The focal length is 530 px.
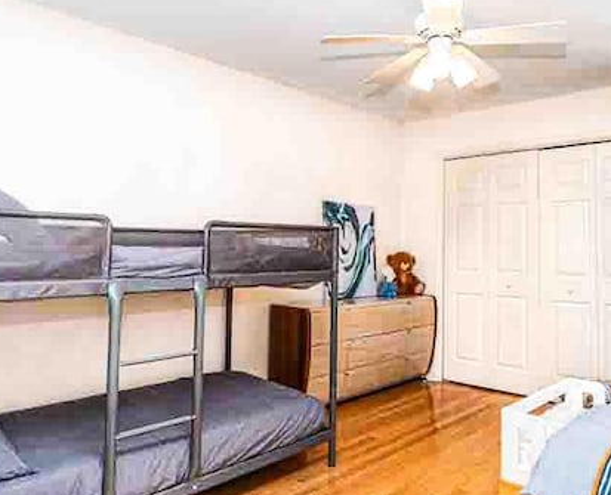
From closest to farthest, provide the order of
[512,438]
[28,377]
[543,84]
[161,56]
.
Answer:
[512,438] < [28,377] < [161,56] < [543,84]

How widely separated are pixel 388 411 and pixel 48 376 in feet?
8.10

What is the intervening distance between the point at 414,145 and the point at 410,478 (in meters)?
3.42

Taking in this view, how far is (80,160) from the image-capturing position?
3.15 meters

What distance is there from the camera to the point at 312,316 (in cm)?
380

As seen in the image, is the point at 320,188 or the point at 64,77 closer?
the point at 64,77

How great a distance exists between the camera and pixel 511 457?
239cm

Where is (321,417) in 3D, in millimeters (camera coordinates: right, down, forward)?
(97, 1004, 3020)

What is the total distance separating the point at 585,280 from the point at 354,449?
7.98 ft

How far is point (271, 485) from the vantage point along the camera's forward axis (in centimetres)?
279

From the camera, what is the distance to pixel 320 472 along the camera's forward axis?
2963mm

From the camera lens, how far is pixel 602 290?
4.17 m

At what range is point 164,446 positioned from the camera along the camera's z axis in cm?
236

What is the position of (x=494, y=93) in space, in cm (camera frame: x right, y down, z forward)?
(156, -125, 440)

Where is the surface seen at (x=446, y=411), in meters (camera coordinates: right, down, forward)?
(1.12, 1.32, 4.10)

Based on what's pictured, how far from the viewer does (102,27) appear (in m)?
3.27

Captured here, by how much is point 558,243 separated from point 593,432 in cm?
244

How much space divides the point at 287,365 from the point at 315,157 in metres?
1.78

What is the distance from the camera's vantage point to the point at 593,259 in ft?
13.9

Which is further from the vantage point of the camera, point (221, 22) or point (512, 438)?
point (221, 22)

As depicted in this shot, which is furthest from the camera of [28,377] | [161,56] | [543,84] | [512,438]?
[543,84]

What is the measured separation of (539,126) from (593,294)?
4.88 feet

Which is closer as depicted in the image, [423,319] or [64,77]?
[64,77]
